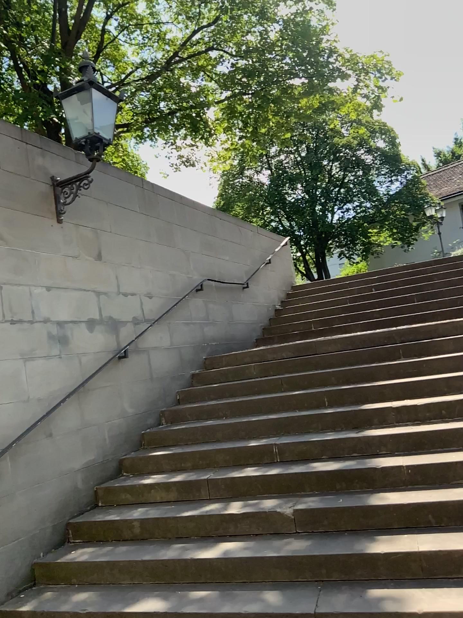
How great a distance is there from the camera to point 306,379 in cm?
495

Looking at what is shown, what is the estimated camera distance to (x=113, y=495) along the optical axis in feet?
12.7

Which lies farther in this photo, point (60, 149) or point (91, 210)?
point (91, 210)

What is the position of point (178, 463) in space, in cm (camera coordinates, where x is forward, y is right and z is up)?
(411, -43, -125)

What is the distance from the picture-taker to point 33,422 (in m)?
3.67

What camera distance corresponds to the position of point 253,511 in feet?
11.3

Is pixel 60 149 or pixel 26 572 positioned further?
pixel 60 149

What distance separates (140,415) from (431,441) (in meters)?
2.55

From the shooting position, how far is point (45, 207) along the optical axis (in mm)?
4285

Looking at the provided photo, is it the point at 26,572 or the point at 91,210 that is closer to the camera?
the point at 26,572

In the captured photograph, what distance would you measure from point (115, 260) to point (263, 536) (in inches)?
113

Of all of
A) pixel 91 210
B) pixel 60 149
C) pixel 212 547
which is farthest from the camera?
pixel 91 210

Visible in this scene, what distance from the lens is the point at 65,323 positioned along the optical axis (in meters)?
4.16

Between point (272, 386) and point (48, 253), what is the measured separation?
238 centimetres

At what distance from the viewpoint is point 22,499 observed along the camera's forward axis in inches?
135

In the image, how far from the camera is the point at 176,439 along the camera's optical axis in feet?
14.7

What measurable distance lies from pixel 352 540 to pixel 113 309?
2872 millimetres

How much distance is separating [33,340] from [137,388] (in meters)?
1.29

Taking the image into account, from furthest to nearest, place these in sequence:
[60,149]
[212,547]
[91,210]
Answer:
1. [91,210]
2. [60,149]
3. [212,547]

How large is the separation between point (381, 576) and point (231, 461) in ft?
4.90

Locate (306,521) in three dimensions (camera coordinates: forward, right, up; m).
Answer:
(3.24, 0.47, -1.35)

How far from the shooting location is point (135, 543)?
3.45m

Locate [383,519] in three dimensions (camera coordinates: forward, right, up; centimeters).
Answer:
(313, 92, -129)
